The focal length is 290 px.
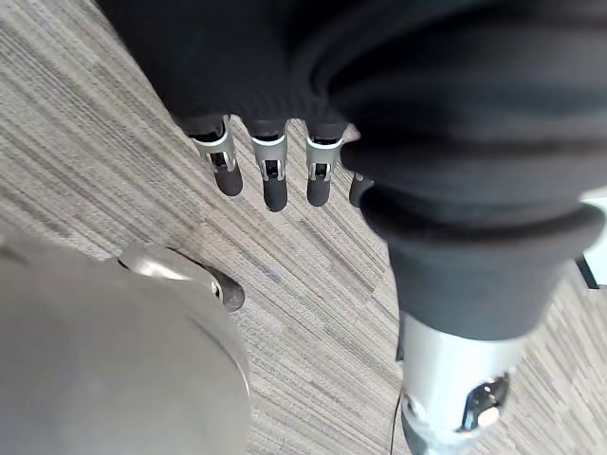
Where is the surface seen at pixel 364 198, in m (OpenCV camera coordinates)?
(0.015, -0.011, 0.085)

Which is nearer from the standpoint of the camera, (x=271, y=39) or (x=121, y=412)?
(x=271, y=39)

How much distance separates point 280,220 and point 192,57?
0.538 meters

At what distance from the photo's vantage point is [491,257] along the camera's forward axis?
0.062 m

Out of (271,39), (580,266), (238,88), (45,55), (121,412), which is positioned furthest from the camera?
(580,266)

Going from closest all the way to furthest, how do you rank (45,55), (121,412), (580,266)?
(121,412) → (45,55) → (580,266)

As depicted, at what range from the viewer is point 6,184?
0.416m

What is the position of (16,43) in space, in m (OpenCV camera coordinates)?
(-0.437, -0.287, 0.411)

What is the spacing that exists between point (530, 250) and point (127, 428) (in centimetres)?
14.0

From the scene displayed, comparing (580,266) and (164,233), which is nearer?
(164,233)

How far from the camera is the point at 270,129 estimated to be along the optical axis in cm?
15.2

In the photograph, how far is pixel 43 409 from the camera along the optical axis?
8.6cm

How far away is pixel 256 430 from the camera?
60.8 centimetres

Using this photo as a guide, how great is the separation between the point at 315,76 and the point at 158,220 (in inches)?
20.23

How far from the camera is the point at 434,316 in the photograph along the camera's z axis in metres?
0.077

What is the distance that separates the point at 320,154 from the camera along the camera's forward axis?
16.5 cm

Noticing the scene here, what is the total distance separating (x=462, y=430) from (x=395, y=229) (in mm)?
91

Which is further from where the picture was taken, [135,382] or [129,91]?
[129,91]

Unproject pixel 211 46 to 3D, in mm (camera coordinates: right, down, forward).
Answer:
(-24, -45, 68)

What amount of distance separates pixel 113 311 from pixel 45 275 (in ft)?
0.102

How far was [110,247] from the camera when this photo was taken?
1.563ft

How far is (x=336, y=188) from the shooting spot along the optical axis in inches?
26.24

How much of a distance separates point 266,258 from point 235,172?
1.410 ft
